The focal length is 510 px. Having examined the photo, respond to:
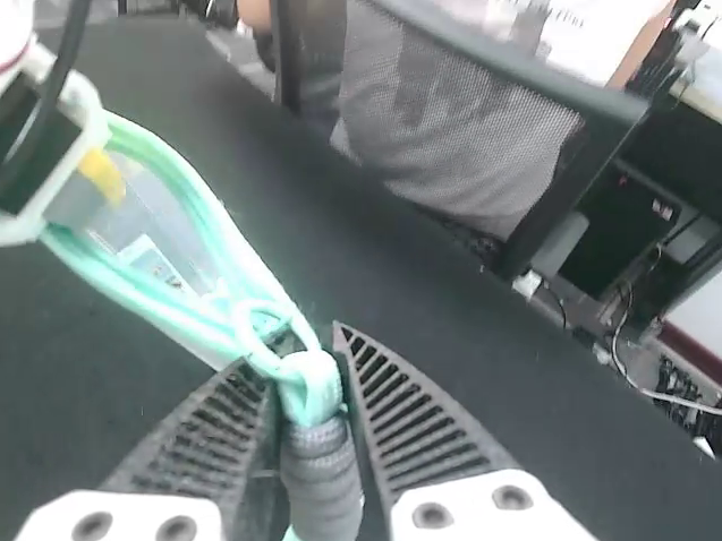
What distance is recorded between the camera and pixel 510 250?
59.8cm

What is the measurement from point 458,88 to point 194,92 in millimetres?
290

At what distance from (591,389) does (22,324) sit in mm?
439

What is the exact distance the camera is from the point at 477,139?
546mm

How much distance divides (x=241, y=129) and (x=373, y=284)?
9.32 inches

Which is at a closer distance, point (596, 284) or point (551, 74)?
point (551, 74)

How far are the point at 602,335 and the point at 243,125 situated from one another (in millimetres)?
981

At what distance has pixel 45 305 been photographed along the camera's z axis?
1.142 ft

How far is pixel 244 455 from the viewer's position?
9.0 cm

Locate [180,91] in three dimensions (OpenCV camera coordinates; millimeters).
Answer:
(-199, -199, 567)

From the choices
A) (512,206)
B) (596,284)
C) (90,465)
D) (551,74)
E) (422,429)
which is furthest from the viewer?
(596,284)

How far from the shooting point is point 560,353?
1.533 feet

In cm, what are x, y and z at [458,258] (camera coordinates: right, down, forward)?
(9.8, -1.2, 51.8)

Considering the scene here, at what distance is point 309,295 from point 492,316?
0.563 feet

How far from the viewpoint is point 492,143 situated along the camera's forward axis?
53.8 cm

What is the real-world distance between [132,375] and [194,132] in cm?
28.2

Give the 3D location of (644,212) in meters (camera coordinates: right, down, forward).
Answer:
(0.564, -0.117, 1.037)

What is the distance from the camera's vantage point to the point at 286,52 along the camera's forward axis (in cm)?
63.6

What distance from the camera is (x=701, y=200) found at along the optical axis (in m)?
1.039

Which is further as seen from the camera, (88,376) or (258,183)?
(258,183)

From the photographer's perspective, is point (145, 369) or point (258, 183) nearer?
point (145, 369)

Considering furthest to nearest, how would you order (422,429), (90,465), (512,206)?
(512,206) > (90,465) > (422,429)

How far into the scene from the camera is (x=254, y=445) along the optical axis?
9.3cm
